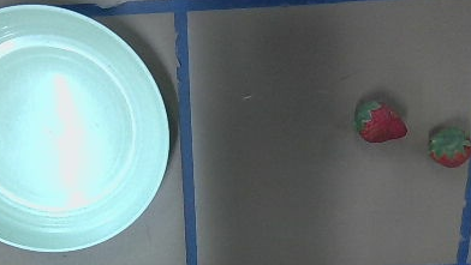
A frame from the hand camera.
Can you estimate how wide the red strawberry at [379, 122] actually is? 3.5 centimeters
